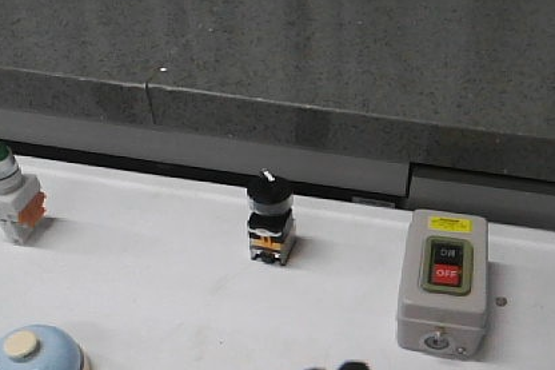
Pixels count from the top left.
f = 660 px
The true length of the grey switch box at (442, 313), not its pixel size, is 10.7cm.
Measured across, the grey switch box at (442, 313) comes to 5.7cm.
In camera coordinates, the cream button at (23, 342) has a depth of 40.7cm.
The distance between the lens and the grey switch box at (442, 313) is 43.1cm.
